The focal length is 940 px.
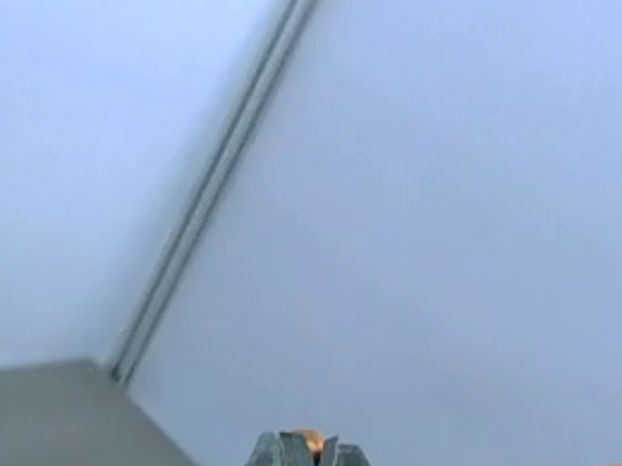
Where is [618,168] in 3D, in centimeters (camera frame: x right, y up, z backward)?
(29.8, 6.2, -91.5)

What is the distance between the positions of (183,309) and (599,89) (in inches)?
23.26

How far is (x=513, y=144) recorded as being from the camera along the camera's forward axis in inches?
38.48

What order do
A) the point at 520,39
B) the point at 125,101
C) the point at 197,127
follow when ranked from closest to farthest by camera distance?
the point at 520,39 → the point at 125,101 → the point at 197,127

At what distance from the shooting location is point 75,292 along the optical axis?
3.811 ft

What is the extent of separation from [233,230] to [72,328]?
241 mm

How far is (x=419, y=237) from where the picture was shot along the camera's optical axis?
3.387 feet

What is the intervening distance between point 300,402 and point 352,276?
170 mm

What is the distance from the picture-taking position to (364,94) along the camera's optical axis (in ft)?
3.55

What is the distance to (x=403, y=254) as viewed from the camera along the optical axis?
3.424ft

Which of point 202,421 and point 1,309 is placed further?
point 202,421

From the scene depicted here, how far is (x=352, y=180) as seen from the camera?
1.09m

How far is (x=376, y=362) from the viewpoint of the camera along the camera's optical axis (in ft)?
3.47

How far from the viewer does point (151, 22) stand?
100.8cm

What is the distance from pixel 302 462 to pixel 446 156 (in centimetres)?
91.3

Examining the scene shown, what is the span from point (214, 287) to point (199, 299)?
29 millimetres

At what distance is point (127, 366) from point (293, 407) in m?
0.28

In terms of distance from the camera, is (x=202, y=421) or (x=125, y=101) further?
(x=202, y=421)

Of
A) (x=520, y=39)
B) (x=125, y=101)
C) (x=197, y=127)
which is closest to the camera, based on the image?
(x=520, y=39)

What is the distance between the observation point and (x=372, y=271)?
41.95 inches

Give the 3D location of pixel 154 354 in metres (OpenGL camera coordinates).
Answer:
(-0.210, -0.165, -1.259)

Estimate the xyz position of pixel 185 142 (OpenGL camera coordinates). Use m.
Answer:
(-0.150, 0.106, -1.148)

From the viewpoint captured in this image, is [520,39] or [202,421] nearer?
[520,39]
